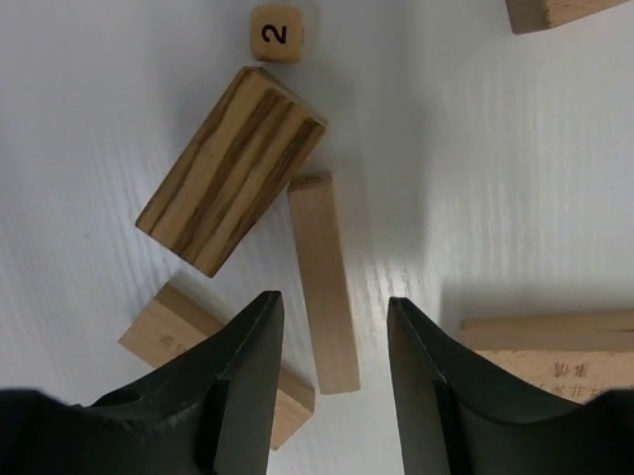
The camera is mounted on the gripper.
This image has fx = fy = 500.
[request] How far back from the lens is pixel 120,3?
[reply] 161 mm
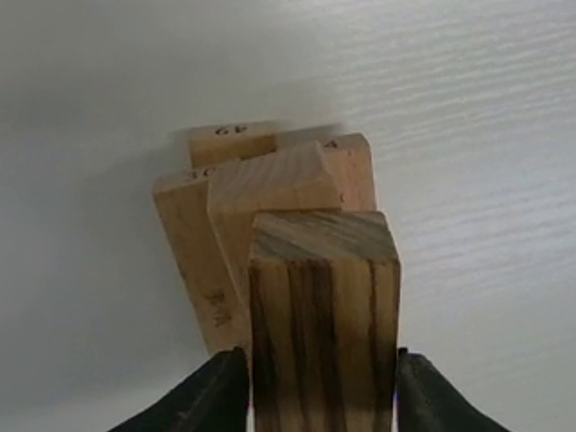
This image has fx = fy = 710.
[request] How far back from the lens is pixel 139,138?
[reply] 213 mm
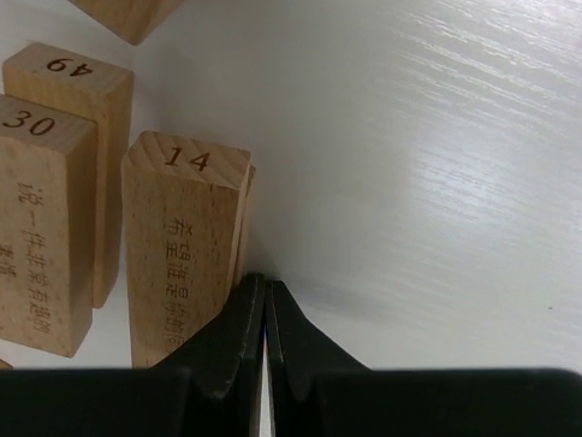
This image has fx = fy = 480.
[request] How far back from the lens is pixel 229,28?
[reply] 101 mm
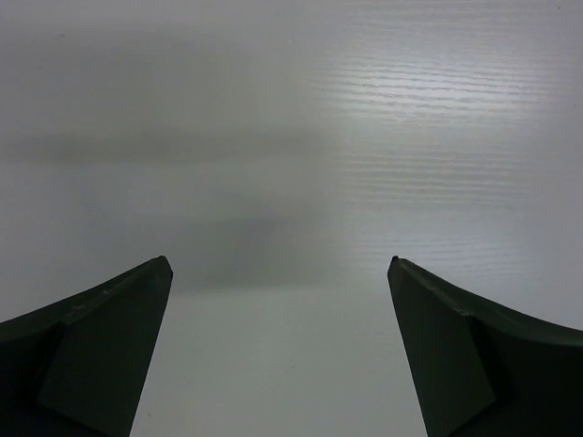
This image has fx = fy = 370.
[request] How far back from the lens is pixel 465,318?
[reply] 83 mm
